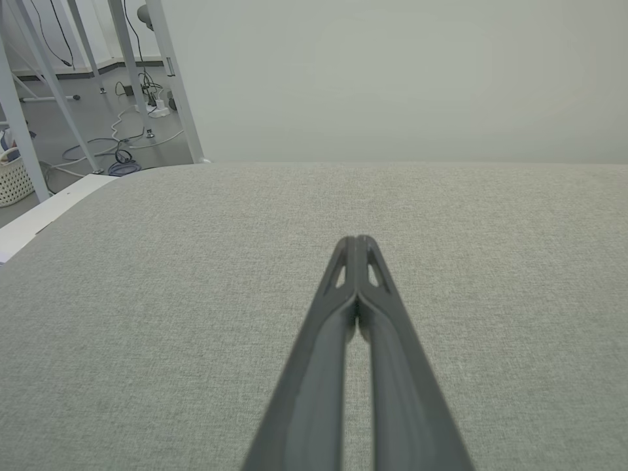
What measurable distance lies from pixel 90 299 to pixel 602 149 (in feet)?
2.917

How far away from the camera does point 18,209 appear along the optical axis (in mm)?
1120

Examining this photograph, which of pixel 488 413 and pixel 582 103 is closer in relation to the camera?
pixel 488 413

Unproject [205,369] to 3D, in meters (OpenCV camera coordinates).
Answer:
(-0.071, 0.088, 0.218)

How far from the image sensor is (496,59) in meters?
0.529

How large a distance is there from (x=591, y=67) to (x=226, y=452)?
0.773m

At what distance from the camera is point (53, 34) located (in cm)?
249.9

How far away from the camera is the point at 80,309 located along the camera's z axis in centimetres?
26.8

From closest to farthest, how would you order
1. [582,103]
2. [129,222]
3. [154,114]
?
[129,222] → [582,103] → [154,114]

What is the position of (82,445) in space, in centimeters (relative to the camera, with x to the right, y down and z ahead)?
(-13.2, 12.0, 19.0)

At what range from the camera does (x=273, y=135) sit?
69.3 centimetres

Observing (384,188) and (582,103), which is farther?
(582,103)

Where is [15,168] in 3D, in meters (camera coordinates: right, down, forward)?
(-0.996, -0.224, 1.105)

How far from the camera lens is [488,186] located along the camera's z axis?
14.42 inches

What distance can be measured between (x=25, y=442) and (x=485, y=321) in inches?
11.85

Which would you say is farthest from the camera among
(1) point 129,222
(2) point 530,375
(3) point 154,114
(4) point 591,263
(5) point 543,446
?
(3) point 154,114

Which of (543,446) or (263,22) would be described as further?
(263,22)

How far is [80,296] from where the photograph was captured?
0.918ft

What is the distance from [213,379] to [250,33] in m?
0.581

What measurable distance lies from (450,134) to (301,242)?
0.490 metres

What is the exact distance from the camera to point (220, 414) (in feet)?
0.643

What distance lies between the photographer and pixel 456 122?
0.613 m

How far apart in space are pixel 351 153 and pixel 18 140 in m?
0.944
